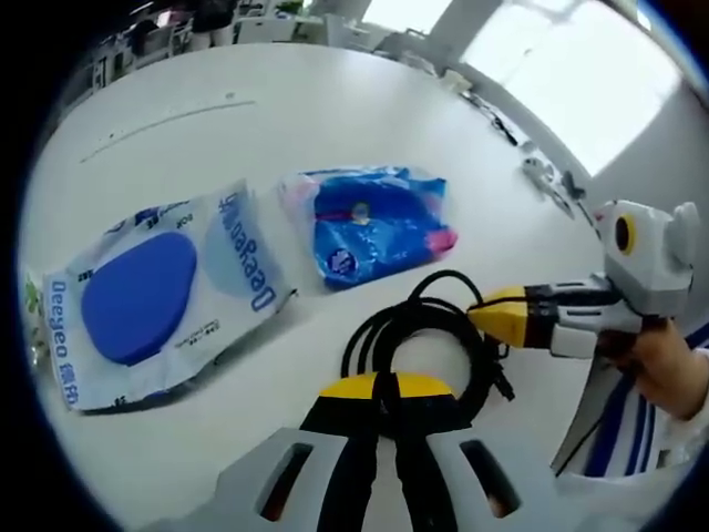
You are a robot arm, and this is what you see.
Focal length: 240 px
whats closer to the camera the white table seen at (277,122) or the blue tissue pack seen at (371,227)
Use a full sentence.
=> Out of the white table seen at (277,122) and the blue tissue pack seen at (371,227), closest to the camera is the blue tissue pack.
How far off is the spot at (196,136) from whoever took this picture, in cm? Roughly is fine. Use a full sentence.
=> The distance between the lens and the spot at (196,136) is 16 centimeters.
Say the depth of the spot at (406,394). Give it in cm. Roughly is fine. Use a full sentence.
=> Relative to the camera, the spot at (406,394) sits at a depth of 9 centimeters.
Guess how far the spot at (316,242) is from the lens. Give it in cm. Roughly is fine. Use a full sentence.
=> The spot at (316,242) lies at roughly 15 centimeters from the camera.
